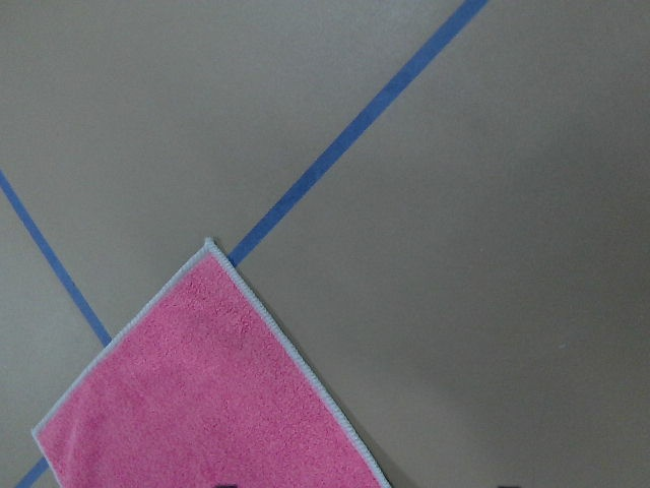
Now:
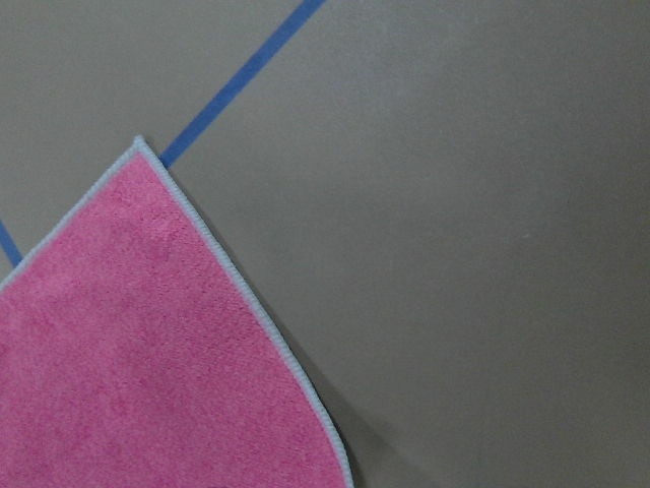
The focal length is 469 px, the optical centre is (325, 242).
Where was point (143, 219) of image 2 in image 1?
[218, 312]
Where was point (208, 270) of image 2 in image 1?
[279, 360]
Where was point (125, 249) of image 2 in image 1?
[204, 338]
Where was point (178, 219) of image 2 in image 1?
[248, 313]
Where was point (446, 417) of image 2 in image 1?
out of view
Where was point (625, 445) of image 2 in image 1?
out of view
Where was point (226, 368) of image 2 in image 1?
[300, 445]
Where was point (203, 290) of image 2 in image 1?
[275, 377]
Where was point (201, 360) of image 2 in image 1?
[278, 437]
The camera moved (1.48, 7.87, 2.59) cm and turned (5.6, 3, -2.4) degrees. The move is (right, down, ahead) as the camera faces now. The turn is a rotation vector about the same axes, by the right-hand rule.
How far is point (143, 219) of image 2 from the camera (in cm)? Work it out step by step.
In image 1: (218, 312)
Lens distortion: small
Without the rotation = (218, 312) rotated by (-5.6, -3, 2.4) degrees = (186, 356)
Parallax in y = 356 - 219 = 137 px
Pixels from centre = 356 - 242 = 114 px
Depth = (focal length * move down - pixels from centre * move ahead) / parallax = (469 * 7.87 - 114 * 2.59) / 137 = (3691.03 - 295.26) / 137 = 3395.77 / 137 = 24.8 cm
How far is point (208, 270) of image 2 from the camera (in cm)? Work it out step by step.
In image 1: (279, 360)
Lens distortion: small
Without the rotation = (279, 360) rotated by (-5.6, -3, 2.4) degrees = (246, 408)
Parallax in y = 408 - 270 = 138 px
Pixels from centre = 408 - 242 = 166 px
Depth = (focal length * move down - pixels from centre * move ahead) / parallax = (469 * 7.87 - 166 * 2.59) / 138 = (3691.03 - 429.94) / 138 = 3261.09 / 138 = 23.6 cm
